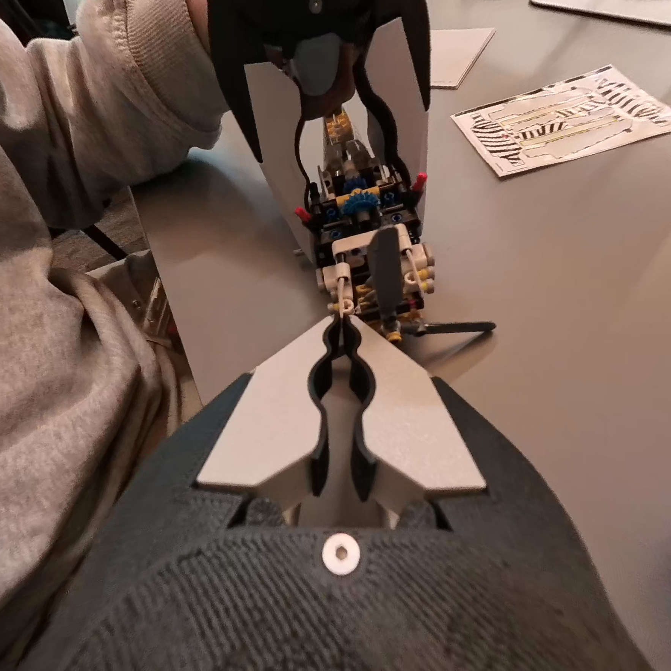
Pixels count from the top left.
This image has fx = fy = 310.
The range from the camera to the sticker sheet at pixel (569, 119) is 25.5 cm.
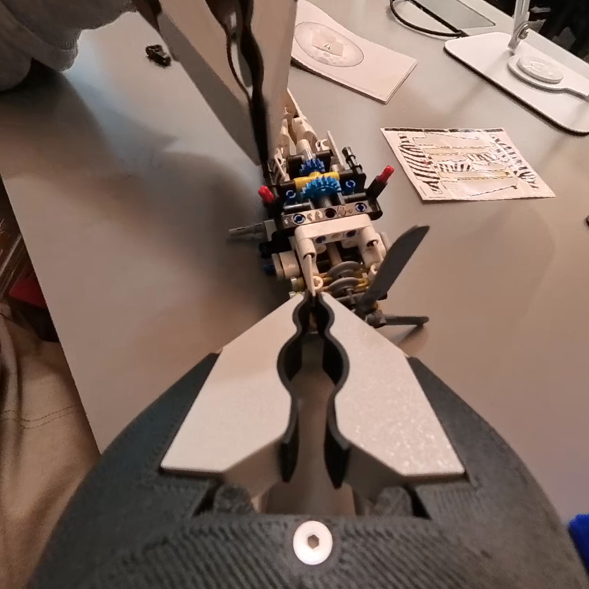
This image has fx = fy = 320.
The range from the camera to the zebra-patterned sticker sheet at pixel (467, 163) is 30.9 cm.
